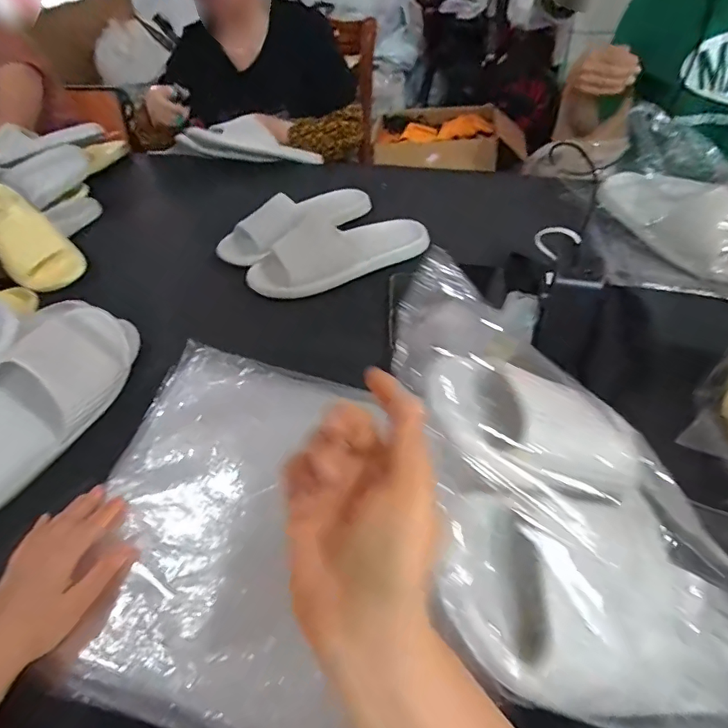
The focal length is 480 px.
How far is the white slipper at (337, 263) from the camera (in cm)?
72.3
